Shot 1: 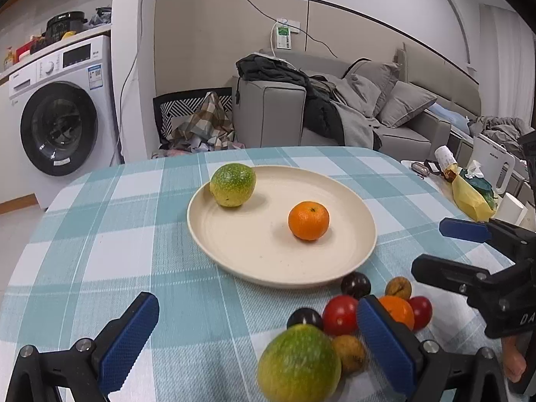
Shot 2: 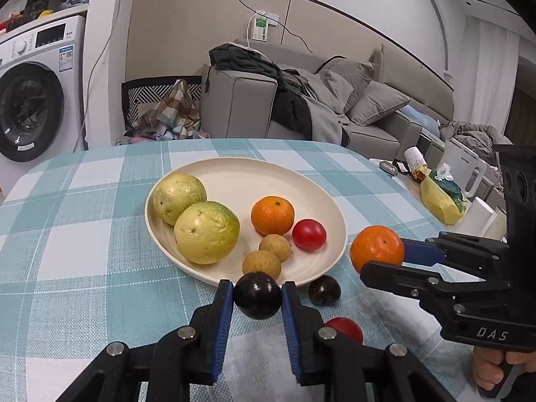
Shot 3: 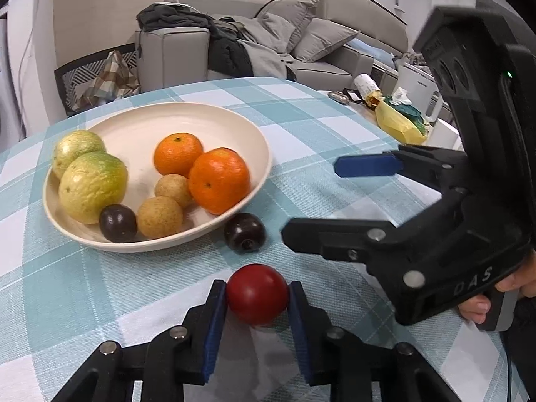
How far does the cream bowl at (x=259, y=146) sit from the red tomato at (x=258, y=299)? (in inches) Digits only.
5.4
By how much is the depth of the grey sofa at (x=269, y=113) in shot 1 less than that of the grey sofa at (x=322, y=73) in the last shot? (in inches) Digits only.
8.2
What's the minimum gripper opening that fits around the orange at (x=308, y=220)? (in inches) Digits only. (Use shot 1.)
1.6
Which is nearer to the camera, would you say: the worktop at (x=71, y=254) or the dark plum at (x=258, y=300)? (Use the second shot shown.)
dark plum
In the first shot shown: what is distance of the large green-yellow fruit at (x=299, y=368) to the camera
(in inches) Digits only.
3.9
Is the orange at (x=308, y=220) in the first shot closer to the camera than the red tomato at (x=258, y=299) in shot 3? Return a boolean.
False
